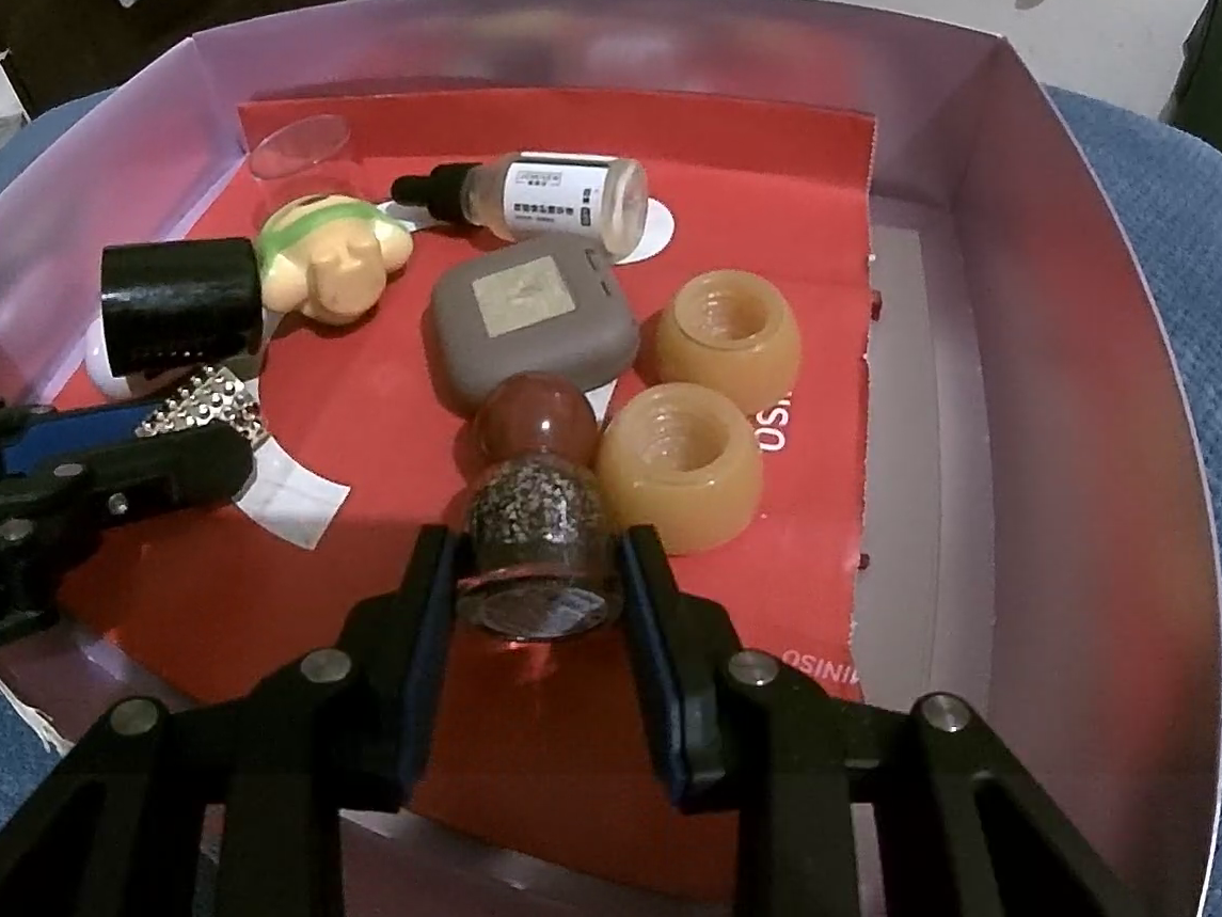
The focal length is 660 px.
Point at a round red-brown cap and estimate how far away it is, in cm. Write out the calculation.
Position in the image: (534, 416)
Edge pixels: (471, 420), (598, 422)
Apparent size = √((598 - 471)² + (422 - 420)²) = 127 px
Actual size ≈ 2.7 cm
Distance from the camera = focal length · actual size / apparent size = 660 · 2.7 / 127 = 14.0 cm
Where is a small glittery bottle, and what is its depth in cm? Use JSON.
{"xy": [534, 535], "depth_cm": 10.7}
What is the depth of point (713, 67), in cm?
18.4
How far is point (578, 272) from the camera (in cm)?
16.5
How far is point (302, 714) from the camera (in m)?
0.07
